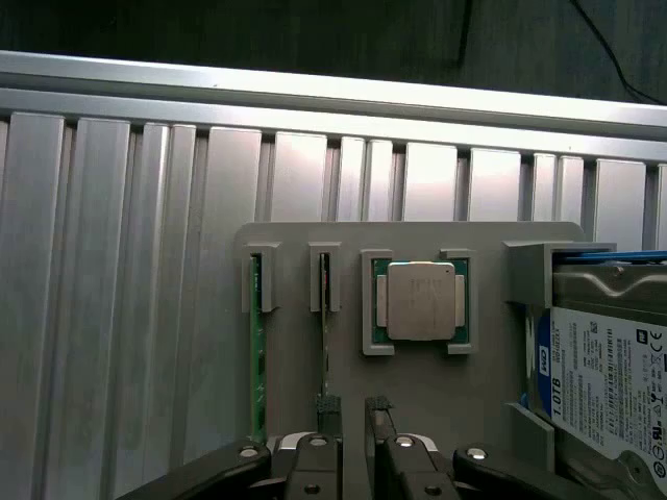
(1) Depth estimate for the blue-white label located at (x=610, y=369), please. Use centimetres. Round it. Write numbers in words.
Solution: seventeen centimetres
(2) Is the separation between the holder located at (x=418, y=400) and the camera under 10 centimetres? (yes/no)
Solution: no
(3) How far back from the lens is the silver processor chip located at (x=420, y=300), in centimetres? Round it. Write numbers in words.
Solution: twenty-three centimetres
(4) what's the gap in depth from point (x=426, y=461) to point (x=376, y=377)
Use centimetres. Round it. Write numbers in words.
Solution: fourteen centimetres
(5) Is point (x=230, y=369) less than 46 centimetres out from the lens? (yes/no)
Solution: yes
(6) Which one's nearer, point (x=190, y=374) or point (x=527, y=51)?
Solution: point (x=190, y=374)
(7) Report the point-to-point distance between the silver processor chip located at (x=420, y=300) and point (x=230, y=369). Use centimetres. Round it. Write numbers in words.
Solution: twelve centimetres
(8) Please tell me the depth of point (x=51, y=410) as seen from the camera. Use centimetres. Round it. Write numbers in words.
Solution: twenty-four centimetres
